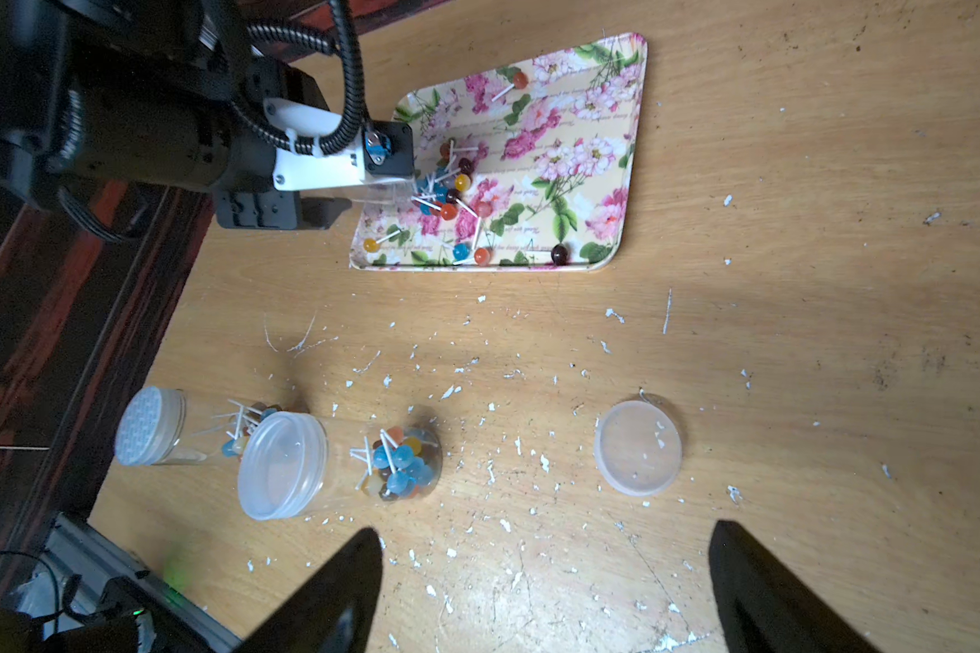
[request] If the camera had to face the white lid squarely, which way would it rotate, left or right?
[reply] Left.
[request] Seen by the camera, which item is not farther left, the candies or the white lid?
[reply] The candies.
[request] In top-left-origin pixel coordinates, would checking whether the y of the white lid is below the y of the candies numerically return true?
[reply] No.
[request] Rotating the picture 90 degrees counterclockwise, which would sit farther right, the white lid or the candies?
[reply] The white lid.
